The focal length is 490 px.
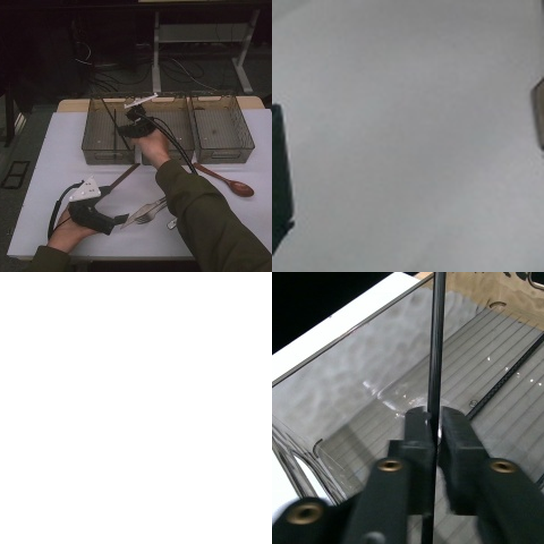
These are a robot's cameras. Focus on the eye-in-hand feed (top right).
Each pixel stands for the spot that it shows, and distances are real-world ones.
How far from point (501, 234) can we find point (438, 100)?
0.05 metres

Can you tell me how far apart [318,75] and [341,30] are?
25 mm

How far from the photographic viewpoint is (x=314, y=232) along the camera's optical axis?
146 mm

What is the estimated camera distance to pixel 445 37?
7.72 inches

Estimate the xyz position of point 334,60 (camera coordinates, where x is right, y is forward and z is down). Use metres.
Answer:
(-0.026, 0.186, -0.028)

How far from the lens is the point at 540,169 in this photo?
0.526 ft

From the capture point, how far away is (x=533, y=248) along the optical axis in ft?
0.47

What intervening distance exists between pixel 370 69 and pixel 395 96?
1.6 centimetres

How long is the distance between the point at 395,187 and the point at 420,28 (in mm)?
74

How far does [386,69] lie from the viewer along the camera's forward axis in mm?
184

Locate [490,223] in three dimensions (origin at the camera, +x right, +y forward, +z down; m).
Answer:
(0.025, 0.149, 0.026)

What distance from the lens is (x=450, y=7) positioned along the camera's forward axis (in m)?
0.21

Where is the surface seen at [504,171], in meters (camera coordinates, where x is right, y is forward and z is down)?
(0.032, 0.159, 0.011)

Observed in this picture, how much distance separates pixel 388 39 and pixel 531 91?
2.33 inches

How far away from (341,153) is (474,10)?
8.9 centimetres

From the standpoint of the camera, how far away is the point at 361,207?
151 millimetres

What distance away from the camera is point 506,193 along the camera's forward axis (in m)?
0.15

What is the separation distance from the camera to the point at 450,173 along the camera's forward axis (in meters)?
0.16
